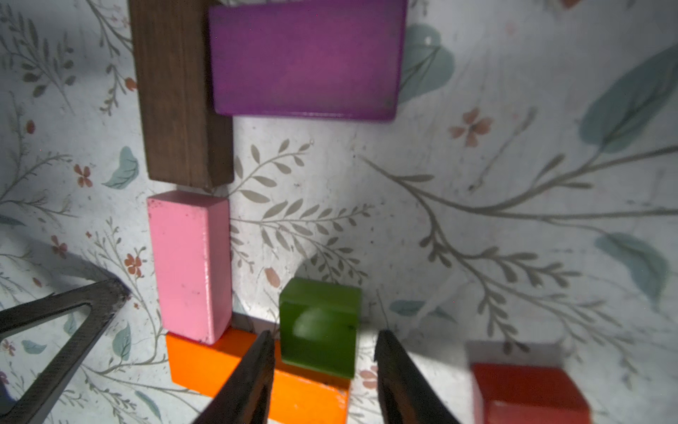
Operator: How much more must the gripper move forward for its fingers to be level with the pink block at <187, 217>? Roughly is fine. Tell me briefly.
Robot: 19 millimetres ahead.
Operator: Find the gripper-frame vertical offset from the pointing axis to the small green cube at <319, 306>. Roughly is fine. Tell me briefly.
Robot: Estimate: 19 millimetres up.
Operator: How far are the gripper fingertips from the orange bar at <309, 395>? Roughly is fine. Answer in a sentence.
Robot: I estimate 24 millimetres.
Operator: Which direction, left or right, aligns the end effector with the pink block at <187, 217>? Tell me briefly.
Robot: Left for the pink block at <187, 217>.
Operator: So how far away from us is the red block at <519, 395> in this picture? Roughly is fine. Tell me briefly.
Robot: 79 millimetres.
Operator: Would you need to slide right to line up with the red block at <519, 395>?
Robot: Yes
Operator: how far should the hand go to the side and up or down to be in front of the purple block at <309, 58>
Roughly is fine. Tell me briefly.
Robot: 6 millimetres to the left and 93 millimetres up.
Operator: Determine the left-right offset of the small green cube at <319, 306> from the fingertips. Roughly is fine. Tell me briefly.
Robot: Around 4 millimetres to the left.
